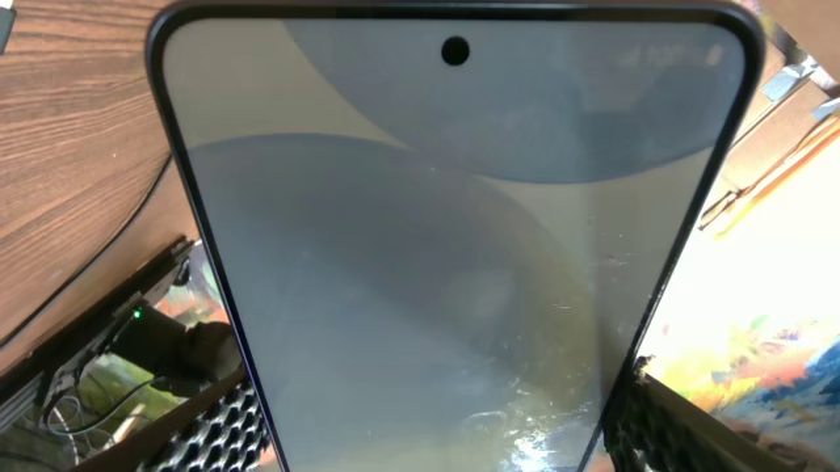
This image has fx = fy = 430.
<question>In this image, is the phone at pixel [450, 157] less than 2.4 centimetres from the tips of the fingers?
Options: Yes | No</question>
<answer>No</answer>
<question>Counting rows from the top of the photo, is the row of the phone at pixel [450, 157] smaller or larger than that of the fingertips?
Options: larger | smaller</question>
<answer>smaller</answer>
